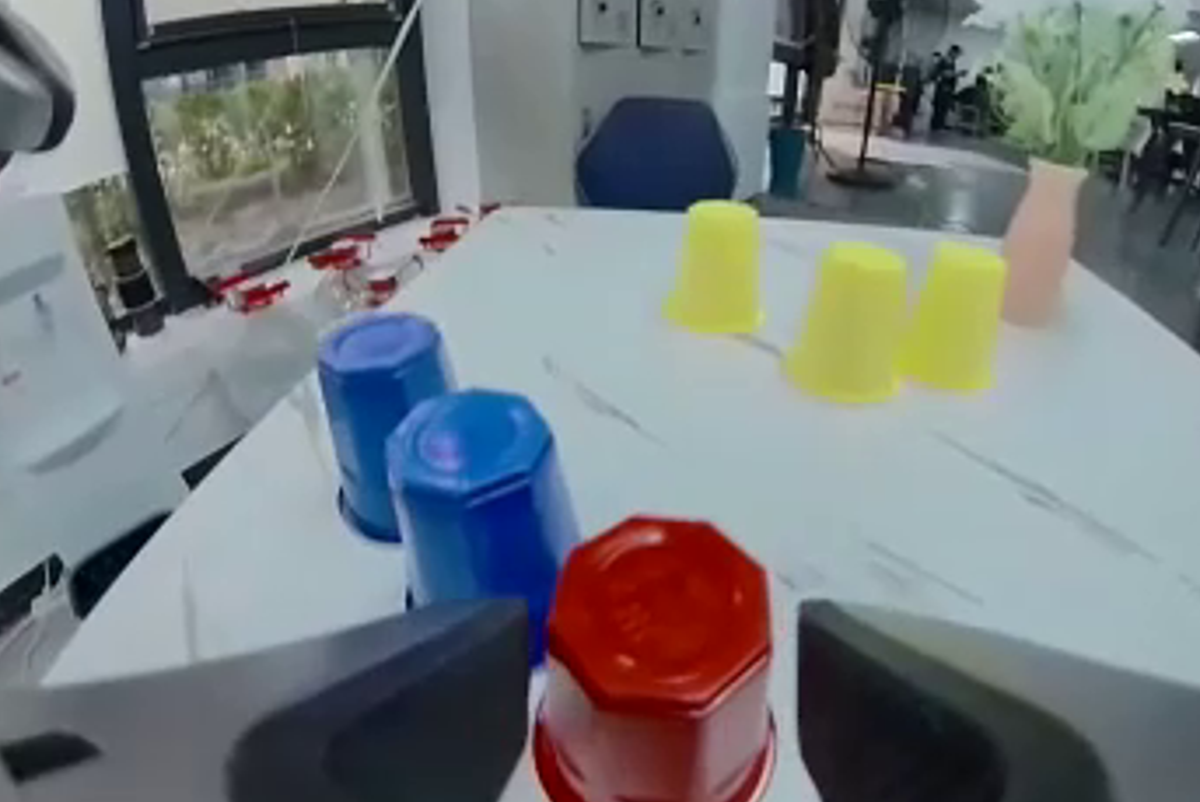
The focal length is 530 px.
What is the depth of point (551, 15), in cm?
130.8
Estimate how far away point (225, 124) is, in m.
1.248
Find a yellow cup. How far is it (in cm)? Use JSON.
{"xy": [844, 348], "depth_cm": 29.0}
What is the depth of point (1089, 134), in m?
0.315
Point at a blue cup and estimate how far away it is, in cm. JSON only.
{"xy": [379, 369], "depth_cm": 17.7}
